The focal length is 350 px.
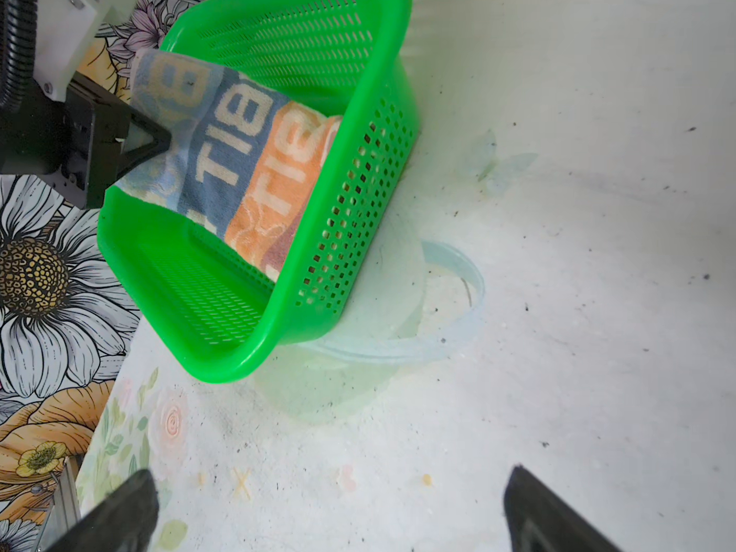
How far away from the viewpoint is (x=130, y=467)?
408 mm

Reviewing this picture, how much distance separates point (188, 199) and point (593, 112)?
305 millimetres

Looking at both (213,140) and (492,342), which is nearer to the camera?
(492,342)

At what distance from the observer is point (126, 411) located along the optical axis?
1.460 feet

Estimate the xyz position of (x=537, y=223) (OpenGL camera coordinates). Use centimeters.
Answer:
(9.6, 2.8, -21.7)

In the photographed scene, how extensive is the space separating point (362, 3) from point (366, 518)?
1.019ft

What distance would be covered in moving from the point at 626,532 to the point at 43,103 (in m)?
0.365

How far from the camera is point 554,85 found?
9.12 inches

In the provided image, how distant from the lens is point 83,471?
0.481 metres

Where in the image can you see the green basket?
[348,172]

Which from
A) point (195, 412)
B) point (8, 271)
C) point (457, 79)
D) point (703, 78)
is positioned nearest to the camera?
point (703, 78)

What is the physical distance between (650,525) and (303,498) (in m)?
0.203

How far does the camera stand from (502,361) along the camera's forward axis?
20.8 centimetres

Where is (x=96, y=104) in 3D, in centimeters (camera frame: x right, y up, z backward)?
(-16.2, 9.5, -19.5)

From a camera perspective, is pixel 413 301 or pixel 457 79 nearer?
pixel 413 301

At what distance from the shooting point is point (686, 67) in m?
0.198

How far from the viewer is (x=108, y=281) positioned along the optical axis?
0.488 m

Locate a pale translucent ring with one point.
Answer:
(451,303)

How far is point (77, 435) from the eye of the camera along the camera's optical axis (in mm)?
525
